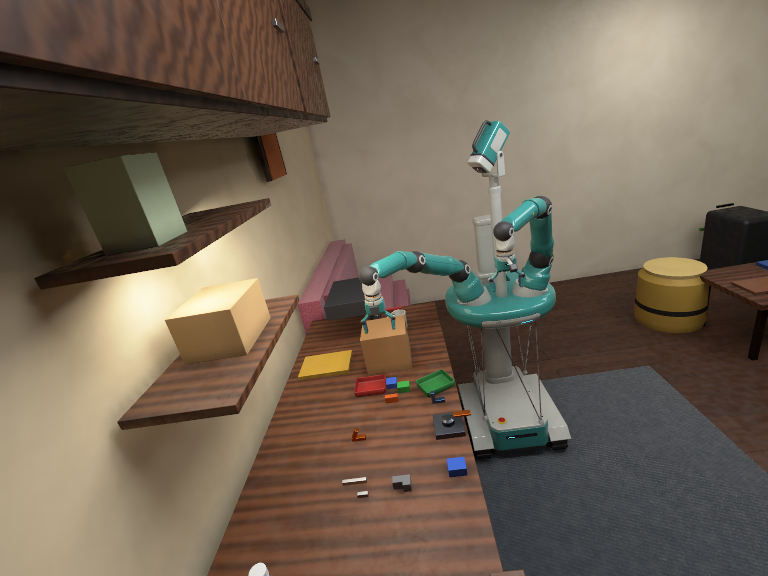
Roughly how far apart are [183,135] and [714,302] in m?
3.863

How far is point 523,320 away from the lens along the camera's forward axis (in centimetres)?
176.7

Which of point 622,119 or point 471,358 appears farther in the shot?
point 622,119

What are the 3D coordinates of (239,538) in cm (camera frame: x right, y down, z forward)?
(-41.2, 71.5, 108.3)

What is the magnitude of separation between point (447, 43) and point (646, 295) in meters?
2.563

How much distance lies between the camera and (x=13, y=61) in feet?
1.073

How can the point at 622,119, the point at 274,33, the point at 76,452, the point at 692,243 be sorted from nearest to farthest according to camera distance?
1. the point at 76,452
2. the point at 274,33
3. the point at 622,119
4. the point at 692,243

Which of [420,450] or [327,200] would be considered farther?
[327,200]

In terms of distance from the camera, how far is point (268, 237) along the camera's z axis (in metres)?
2.032

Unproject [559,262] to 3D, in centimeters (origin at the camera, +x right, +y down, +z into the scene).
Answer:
(179.4, -26.1, 387.7)

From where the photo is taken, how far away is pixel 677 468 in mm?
1831

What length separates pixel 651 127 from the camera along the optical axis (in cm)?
337.6

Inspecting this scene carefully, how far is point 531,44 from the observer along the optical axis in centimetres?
314.9

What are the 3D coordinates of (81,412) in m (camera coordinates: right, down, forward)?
(-0.638, 0.263, 0.800)

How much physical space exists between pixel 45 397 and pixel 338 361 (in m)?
1.173

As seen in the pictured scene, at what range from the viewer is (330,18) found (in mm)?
3102

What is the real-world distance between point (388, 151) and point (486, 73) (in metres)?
1.043

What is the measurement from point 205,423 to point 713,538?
201.5 centimetres

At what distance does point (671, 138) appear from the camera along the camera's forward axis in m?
3.408

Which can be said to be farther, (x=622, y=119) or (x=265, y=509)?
(x=622, y=119)

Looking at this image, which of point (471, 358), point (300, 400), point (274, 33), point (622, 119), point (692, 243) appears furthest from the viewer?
point (692, 243)

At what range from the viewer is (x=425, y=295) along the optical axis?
159.21 inches

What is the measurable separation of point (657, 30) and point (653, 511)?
3.557m
